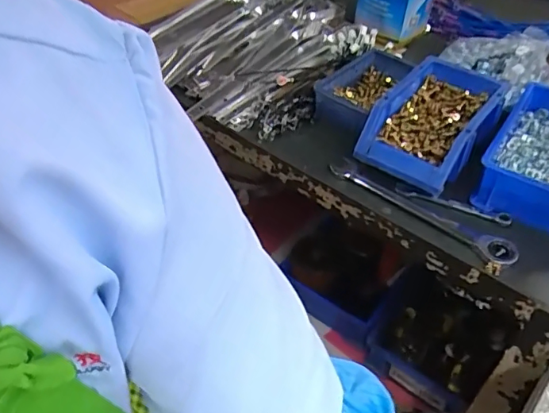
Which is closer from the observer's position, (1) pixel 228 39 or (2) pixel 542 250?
(2) pixel 542 250

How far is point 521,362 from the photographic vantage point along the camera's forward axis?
53.6 cm

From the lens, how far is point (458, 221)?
22.54 inches

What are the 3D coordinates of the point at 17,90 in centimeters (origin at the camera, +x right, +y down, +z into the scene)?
(-8.5, -3.8, 16.9)

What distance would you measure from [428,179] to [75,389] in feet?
1.501

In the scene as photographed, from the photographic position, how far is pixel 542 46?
0.723m

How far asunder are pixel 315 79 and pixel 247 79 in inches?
3.84

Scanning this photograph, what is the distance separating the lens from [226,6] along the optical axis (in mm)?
855

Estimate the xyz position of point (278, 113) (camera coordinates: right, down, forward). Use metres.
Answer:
(0.006, -0.126, 0.698)

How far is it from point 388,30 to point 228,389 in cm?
75.3

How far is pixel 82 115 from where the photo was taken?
0.588 ft

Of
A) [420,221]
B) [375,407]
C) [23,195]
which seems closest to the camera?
[23,195]

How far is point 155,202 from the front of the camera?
0.635 ft

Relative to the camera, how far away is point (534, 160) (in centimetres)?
59.7

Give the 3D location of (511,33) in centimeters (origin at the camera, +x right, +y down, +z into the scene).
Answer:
(36.0, -26.3, 77.9)

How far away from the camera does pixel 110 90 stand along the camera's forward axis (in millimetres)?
191

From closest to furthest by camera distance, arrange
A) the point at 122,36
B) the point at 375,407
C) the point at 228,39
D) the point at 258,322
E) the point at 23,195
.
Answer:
the point at 23,195 < the point at 122,36 < the point at 258,322 < the point at 375,407 < the point at 228,39

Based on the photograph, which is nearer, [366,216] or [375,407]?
[375,407]

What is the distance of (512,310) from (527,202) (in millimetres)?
115

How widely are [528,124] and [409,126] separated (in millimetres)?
158

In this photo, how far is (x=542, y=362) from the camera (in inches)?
20.40

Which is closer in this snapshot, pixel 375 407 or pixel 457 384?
pixel 375 407

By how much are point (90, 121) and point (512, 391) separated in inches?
22.22
